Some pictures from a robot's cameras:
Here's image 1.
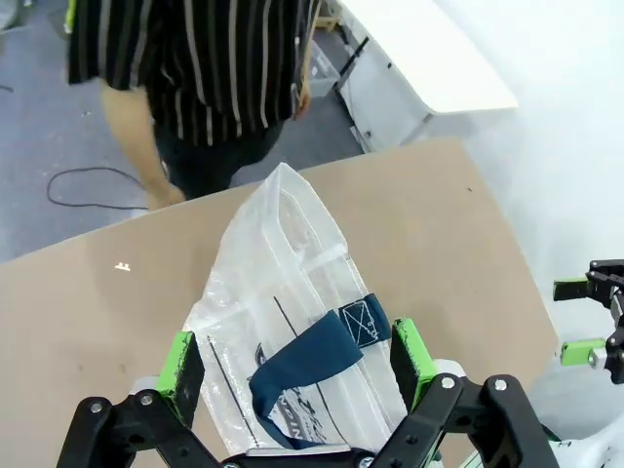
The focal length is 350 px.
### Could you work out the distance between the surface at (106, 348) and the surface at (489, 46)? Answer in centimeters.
157.3 centimetres

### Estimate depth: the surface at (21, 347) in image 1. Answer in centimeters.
33.6 centimetres

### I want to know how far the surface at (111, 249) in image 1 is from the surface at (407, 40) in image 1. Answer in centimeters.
101.1 centimetres

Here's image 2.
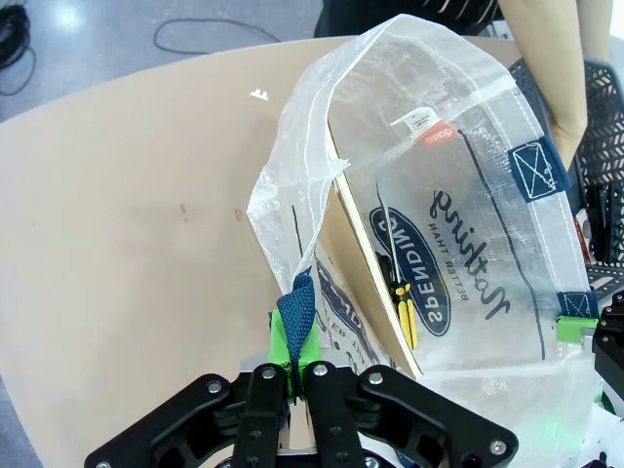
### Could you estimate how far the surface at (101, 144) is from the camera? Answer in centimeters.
34.1 centimetres

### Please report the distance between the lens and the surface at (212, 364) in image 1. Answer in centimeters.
42.8 centimetres

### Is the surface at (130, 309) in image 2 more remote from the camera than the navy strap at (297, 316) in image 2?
yes

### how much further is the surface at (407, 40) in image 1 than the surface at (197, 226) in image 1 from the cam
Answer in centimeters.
47.2 centimetres

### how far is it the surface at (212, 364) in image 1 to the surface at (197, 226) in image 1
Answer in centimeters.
19.5 centimetres

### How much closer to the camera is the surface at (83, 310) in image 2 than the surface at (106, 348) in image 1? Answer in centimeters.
5.1 centimetres

